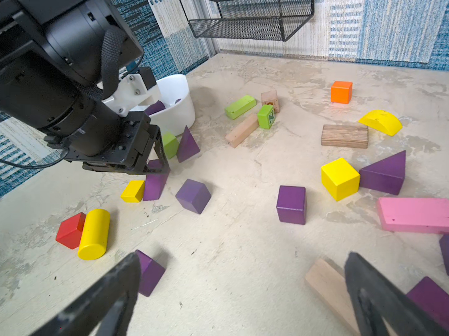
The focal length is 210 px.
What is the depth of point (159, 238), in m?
0.275
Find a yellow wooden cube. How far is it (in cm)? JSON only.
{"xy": [340, 177], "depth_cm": 23.3}
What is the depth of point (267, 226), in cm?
24.9
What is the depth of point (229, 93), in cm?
50.3
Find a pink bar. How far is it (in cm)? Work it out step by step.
Position in the image: (408, 215)
Edges: (419, 232), (420, 198)
Size in pixels = sqrt((420 - 419)^2 + (232 - 198)^2) = 34 px
True size ≈ 3.2 cm
Depth = focal length * true size / size in pixels = 210 * 3.2 / 34 = 19.8 cm
